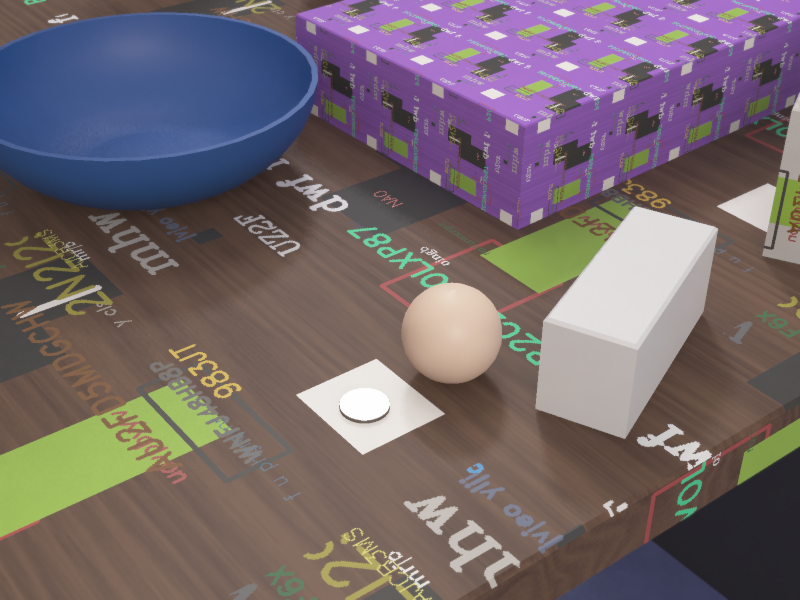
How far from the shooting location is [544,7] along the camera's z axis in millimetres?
688

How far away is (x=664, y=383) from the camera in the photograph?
500 millimetres

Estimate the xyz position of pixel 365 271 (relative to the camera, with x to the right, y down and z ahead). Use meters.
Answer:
(-0.016, -0.013, 0.567)

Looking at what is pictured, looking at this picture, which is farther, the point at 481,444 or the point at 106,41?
the point at 106,41

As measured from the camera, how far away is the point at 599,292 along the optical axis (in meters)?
0.47

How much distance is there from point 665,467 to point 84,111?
0.38 metres

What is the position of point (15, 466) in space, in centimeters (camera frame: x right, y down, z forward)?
(-14.0, 6.1, 45.6)

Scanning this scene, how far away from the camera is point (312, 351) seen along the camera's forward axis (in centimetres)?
51.6

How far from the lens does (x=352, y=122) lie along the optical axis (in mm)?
672

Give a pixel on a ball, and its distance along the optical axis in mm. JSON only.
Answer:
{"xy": [451, 333], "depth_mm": 473}

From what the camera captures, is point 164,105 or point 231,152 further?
point 164,105

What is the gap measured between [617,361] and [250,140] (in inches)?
8.19

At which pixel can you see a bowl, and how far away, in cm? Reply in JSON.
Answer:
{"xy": [150, 107], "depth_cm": 68.5}

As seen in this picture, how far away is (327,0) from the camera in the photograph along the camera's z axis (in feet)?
2.78

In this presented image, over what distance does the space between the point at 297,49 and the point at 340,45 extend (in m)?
0.02

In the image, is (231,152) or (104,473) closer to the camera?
(104,473)

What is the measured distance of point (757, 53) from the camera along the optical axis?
0.67 metres

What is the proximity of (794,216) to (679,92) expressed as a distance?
0.11 meters

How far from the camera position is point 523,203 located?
23.26 inches
